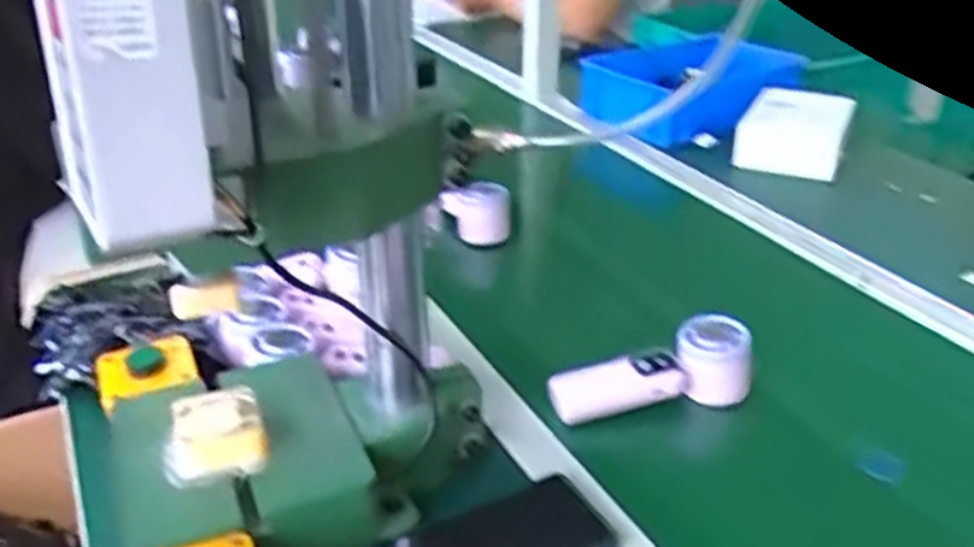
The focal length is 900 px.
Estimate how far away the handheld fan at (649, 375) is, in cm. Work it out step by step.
Opposite edges: (547, 380), (752, 355)
Real span ≈ 16.7 cm
Span in the image = sqrt((752 - 547)^2 + (380 - 355)^2) = 207 px
Distance from the camera = focal length * real span / span in the image = 900 * 16.7 / 207 = 72.6 cm
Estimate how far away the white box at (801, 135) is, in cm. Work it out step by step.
Opposite edges: (736, 124), (844, 142)
Real span ≈ 14.3 cm
Span in the image = sqrt((844 - 736)^2 + (142 - 124)^2) = 109 px
Distance from the camera = focal length * real span / span in the image = 900 * 14.3 / 109 = 118.1 cm
